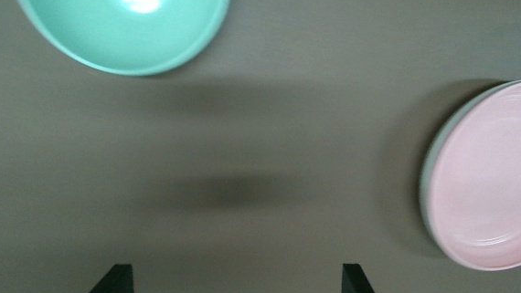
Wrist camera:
How far does the pink plate at x=500, y=175 sit to either side of the jaws (inches)? Reply in plain English. Not visible? Then just say "NOT_FOUND".

Best guess: 10.2 in to the right.

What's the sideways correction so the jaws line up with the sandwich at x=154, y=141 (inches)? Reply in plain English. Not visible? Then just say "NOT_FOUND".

NOT_FOUND

